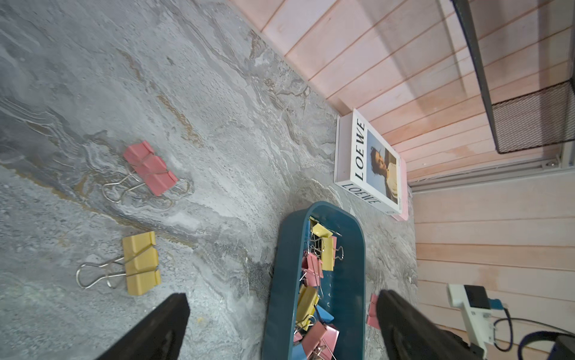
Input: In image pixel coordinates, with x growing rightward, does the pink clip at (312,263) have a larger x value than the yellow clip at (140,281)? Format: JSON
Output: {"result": "yes"}
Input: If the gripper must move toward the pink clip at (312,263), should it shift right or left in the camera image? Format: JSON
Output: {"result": "right"}
